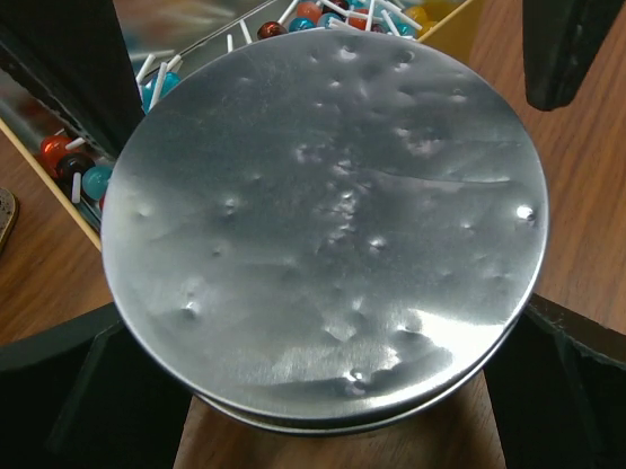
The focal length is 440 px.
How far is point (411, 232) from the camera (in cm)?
7.8
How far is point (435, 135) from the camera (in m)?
0.088
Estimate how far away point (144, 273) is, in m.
0.074
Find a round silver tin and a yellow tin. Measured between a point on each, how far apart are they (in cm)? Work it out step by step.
Round silver tin: at (327, 231), depth: about 7.8 cm
Yellow tin: at (463, 16), depth: about 18.8 cm
Difference in the image plane: about 9.8 cm
Depth difference = 18.8 - 7.8 = 11.0 cm
Total distance = sqrt(difference in the image plane^2 + depth difference^2) = sqrt(9.8^2 + 11.0^2) = 14.7 cm
